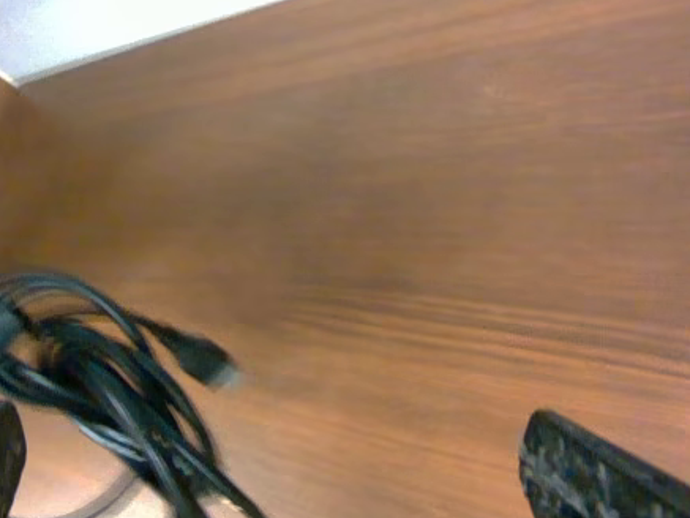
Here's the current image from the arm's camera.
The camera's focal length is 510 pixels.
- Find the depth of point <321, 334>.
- The depth at point <321, 334> is 421 millimetres.
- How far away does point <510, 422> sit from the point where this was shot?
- From the look of it, point <510, 422> is 341 millimetres from the camera.
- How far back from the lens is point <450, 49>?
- The z-distance from the camera to point <450, 49> is 484 millimetres.
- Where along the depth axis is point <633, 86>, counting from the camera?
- The estimated depth of point <633, 86> from the camera is 399 millimetres.
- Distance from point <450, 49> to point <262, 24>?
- The estimated distance from point <450, 49> to point <262, 24> is 266 millimetres.
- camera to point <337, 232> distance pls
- The estimated depth of point <337, 232> from the camera is 455 millimetres.
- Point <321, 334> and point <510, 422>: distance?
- The distance separating point <321, 334> and point <510, 422> is roughly 153 millimetres.
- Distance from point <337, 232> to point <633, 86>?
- The direct distance between point <633, 86> and point <337, 232> works out to 246 millimetres.
